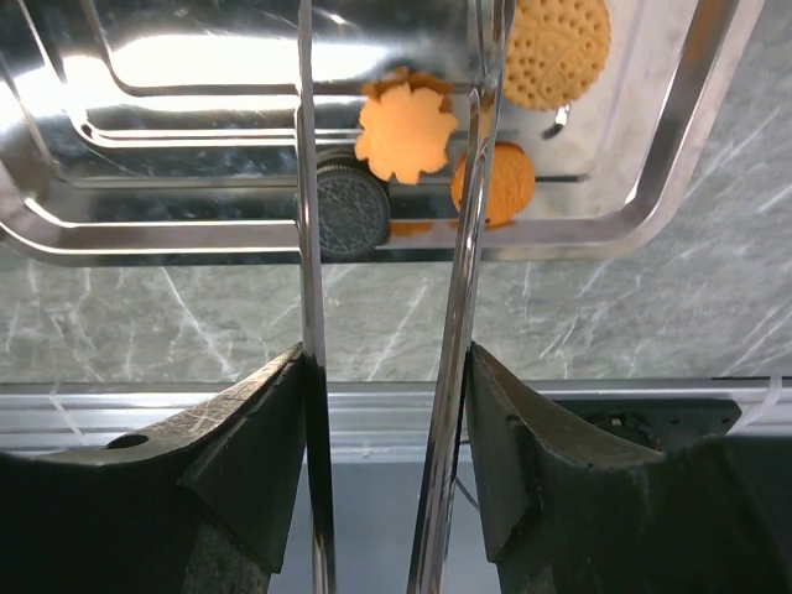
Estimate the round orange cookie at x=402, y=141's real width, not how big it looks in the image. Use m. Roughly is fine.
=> approximately 0.04 metres
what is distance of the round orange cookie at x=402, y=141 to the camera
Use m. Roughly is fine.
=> approximately 0.21 metres
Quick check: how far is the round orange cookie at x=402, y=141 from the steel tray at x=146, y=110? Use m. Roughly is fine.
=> approximately 0.12 metres
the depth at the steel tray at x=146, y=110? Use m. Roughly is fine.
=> approximately 0.21 metres
